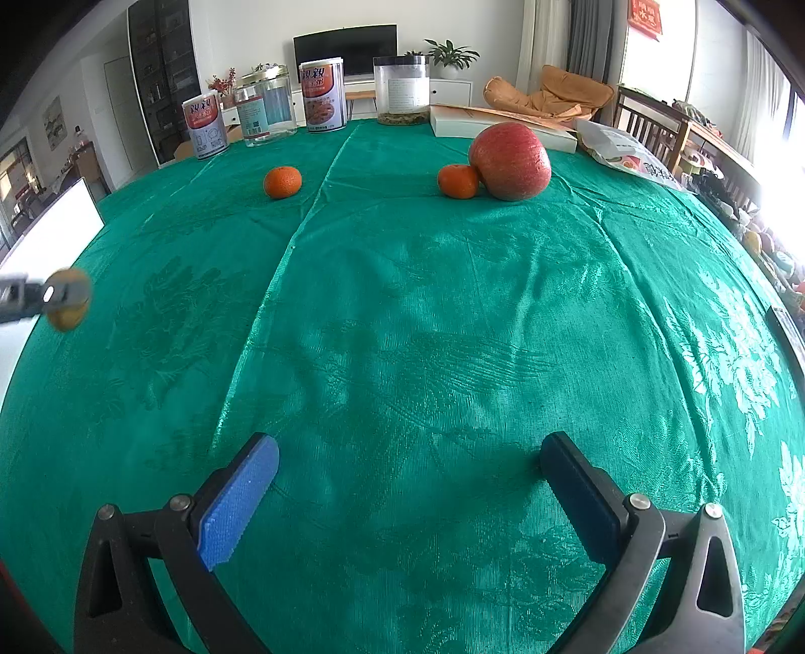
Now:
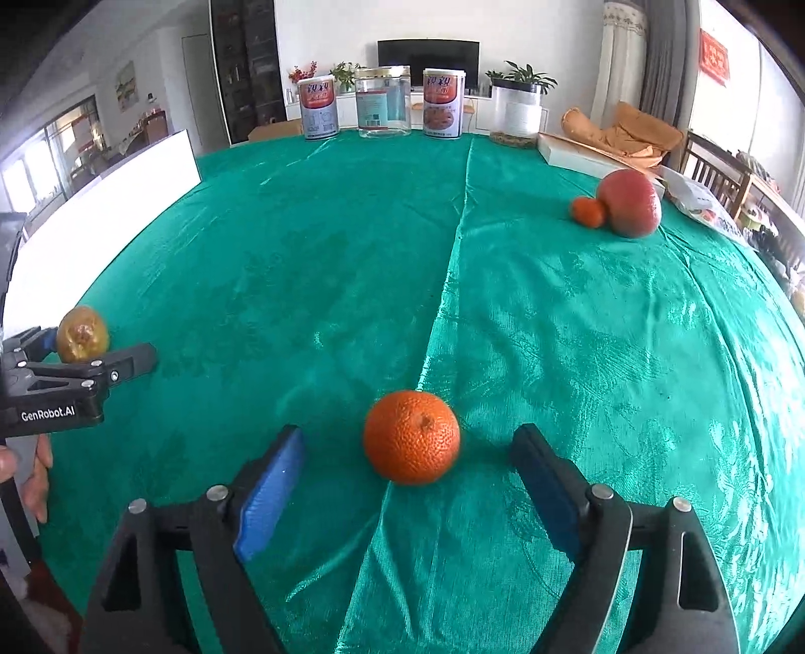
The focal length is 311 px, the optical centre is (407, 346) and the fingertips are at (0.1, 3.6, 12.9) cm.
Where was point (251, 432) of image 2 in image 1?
[111, 487]
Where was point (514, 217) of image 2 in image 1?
[366, 206]
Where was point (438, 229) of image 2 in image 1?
[276, 240]
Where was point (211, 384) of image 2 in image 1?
[90, 442]
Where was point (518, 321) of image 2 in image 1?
[329, 339]
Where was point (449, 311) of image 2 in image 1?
[258, 340]
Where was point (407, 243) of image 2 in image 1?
[240, 266]
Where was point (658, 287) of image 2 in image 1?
[548, 254]
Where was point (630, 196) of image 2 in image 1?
[504, 153]
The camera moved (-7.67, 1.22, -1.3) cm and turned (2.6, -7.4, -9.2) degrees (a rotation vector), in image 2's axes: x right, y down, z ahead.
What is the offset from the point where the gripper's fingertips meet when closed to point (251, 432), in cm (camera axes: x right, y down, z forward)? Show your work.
In image 1: (111, 487)
Lens distortion: too large to triangulate
Estimated depth ≈ 12.0 cm
Right of the camera ≈ -6.8 cm
Down from the camera ≈ 3.8 cm
Offset = (right, down, depth) − fingertips = (-6.8, 3.8, 12.0) − (0.1, 3.6, 12.9) = (-6.9, 0.2, -0.9) cm
Between the fingers? no
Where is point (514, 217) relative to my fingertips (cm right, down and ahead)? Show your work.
In image 1: (366, 206)
Lens distortion: too large to triangulate
Estimated depth ≈ 23.3 cm
Right of the camera ≈ 9.0 cm
Down from the camera ≈ -10.8 cm
Offset = (right, down, depth) − fingertips = (9.0, -10.8, 23.3) − (0.1, 3.6, 12.9) = (8.9, -14.4, 10.4) cm
Between the fingers? no
